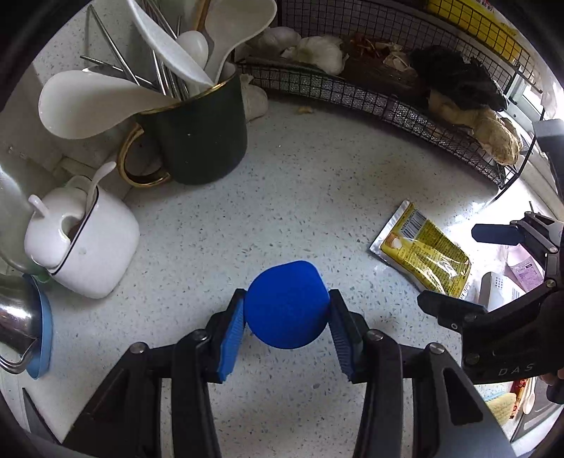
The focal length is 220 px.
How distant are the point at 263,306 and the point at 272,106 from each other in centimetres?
23.6

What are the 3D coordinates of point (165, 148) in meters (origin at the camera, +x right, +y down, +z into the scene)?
(-0.092, -0.068, 0.137)

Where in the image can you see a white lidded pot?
[85,243]

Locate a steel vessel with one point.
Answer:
[14, 324]

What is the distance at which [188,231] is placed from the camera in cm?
16.6

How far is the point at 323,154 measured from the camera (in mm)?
195

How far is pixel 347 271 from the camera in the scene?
15.2cm

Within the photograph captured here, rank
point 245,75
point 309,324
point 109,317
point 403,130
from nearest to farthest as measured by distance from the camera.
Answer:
point 309,324
point 109,317
point 245,75
point 403,130

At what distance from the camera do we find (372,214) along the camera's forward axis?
0.170 m

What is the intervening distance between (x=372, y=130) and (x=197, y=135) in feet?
0.621

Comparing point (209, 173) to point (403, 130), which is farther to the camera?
point (403, 130)

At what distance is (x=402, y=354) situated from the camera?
0.064 m

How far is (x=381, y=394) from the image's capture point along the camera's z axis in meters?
0.045

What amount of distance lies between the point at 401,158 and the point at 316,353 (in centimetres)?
20.6

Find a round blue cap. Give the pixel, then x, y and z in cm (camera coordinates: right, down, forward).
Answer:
[286,305], at (0.1, 3.3, 10.2)

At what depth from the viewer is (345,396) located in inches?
4.58

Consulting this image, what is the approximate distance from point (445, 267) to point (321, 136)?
0.576 feet

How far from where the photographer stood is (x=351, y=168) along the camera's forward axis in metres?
0.189

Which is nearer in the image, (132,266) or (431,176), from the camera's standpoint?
(132,266)

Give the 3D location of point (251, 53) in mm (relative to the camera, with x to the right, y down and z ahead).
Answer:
(-35, -200, 168)
